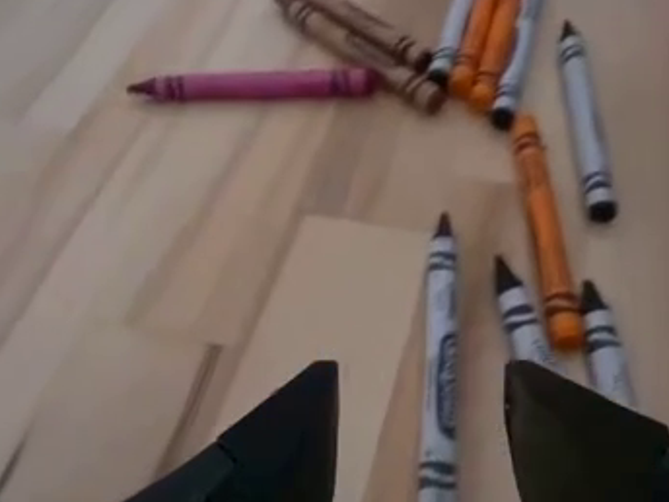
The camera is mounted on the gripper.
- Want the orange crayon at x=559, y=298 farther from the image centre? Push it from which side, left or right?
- left
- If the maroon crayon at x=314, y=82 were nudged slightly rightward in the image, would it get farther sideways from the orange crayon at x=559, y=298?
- no
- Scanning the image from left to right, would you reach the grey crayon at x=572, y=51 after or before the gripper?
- after
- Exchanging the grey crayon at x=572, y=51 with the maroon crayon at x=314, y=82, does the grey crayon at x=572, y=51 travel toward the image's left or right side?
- left
